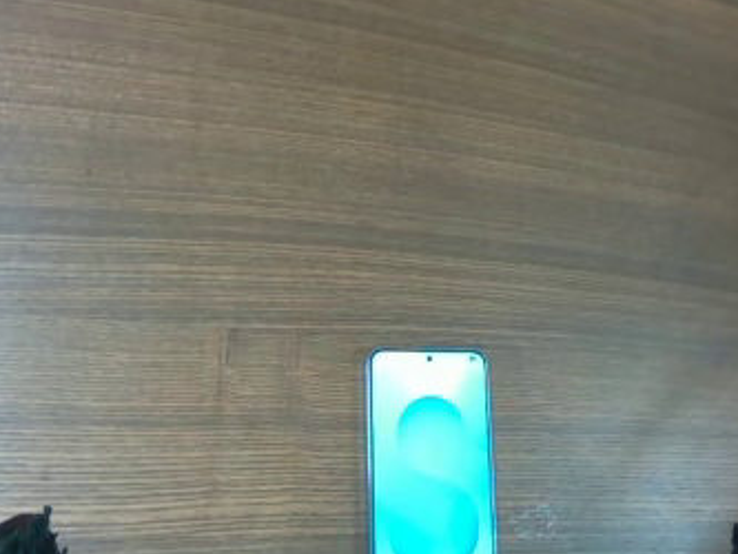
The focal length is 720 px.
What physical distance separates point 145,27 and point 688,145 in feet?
1.20

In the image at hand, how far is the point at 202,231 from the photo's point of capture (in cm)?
38.4

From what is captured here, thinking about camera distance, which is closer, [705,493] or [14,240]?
[14,240]

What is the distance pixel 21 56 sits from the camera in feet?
1.24

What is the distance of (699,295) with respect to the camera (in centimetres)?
47.3

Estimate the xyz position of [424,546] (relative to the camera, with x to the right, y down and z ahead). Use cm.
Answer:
(2.9, 14.1, 36.9)

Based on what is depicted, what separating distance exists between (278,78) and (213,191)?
7.9cm

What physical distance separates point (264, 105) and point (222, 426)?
17.9 centimetres

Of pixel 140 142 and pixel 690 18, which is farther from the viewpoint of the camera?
pixel 690 18

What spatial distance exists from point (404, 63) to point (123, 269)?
208 millimetres

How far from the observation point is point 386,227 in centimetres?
41.6

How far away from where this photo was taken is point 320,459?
373mm

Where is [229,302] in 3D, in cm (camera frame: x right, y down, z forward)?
(-7.2, 1.4, 37.9)

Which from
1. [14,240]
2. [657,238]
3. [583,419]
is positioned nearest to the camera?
[14,240]

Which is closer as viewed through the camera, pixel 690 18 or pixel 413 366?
pixel 413 366

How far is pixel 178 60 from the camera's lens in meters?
0.40

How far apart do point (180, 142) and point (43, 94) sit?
0.07 meters

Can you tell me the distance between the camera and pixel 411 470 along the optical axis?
1.239 feet

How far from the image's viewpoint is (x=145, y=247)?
373 mm

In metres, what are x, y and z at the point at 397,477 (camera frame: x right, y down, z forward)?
(0.016, 0.106, 0.375)

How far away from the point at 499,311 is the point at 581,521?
132 mm

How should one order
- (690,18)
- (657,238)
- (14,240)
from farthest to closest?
(690,18) → (657,238) → (14,240)

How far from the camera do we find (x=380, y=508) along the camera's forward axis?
0.37 meters
